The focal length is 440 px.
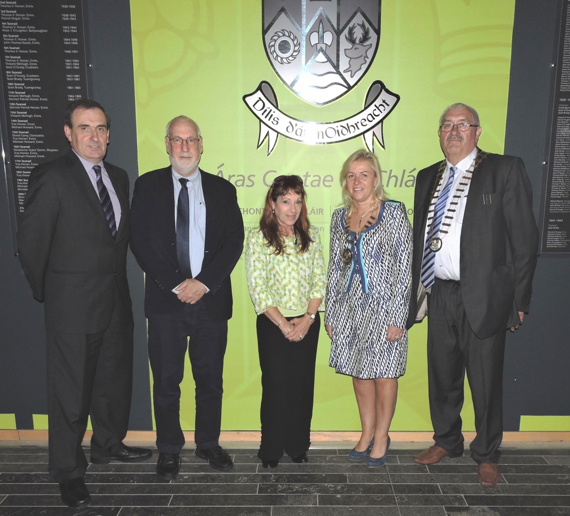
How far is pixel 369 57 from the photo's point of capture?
112 inches

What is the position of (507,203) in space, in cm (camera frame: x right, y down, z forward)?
(126, -31, 252)

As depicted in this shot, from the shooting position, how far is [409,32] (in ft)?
9.27

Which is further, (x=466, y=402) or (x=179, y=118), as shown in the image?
(x=466, y=402)

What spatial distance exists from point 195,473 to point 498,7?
11.5 feet

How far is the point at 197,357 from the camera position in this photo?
278cm

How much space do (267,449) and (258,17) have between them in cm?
273

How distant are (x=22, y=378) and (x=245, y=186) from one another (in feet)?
6.93

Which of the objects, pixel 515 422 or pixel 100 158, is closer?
pixel 100 158

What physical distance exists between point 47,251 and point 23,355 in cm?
113

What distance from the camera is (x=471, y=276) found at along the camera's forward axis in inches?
99.3

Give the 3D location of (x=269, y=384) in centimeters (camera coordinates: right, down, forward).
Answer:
(-9, 78, 271)

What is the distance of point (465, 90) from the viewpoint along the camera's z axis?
2.88 m

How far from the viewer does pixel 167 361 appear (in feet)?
8.87

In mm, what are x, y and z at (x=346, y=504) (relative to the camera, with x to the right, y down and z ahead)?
(345, 1384, 2488)

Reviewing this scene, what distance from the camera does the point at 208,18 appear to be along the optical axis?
2.82 metres

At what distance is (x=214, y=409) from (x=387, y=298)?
51.5 inches

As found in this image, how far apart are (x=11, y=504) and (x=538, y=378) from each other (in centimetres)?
345

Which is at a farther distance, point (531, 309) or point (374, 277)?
point (531, 309)

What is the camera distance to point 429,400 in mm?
2980

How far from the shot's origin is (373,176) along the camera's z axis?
2.62m
